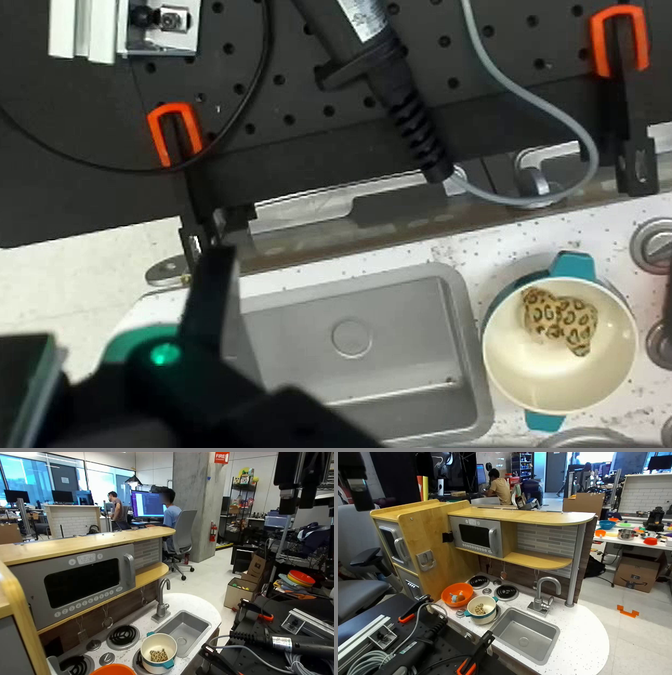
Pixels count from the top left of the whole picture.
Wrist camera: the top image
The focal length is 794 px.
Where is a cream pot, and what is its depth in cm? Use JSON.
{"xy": [539, 374], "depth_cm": 66.6}
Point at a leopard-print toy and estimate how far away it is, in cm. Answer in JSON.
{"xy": [559, 319], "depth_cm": 65.1}
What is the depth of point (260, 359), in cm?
85.2
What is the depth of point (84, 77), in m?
0.537
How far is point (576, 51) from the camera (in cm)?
49.5
